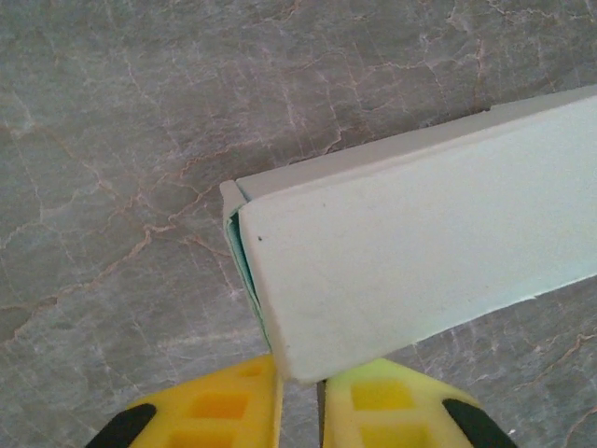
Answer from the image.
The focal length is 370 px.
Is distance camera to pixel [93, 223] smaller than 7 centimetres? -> no
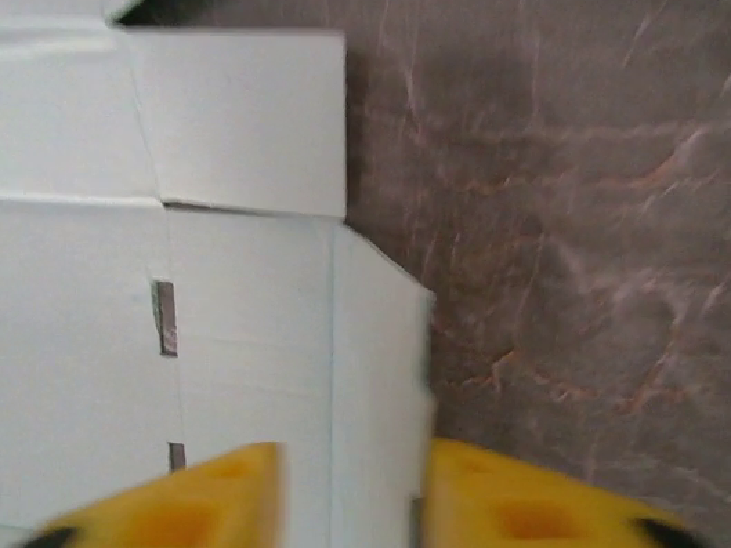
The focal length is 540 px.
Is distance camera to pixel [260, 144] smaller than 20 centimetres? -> yes
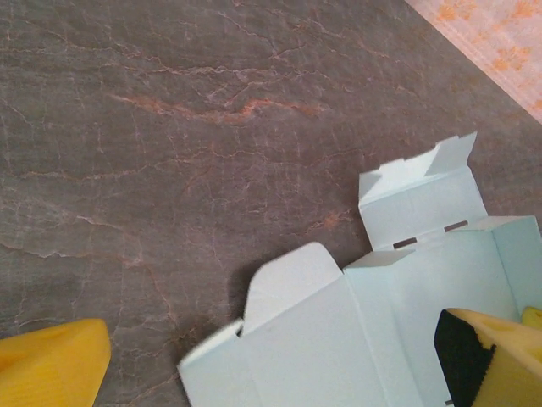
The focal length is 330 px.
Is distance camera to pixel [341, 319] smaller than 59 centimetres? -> yes
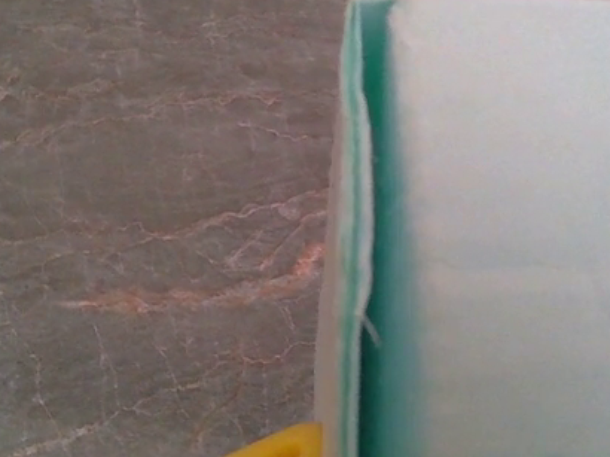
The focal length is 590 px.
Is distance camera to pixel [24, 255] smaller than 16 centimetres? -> no
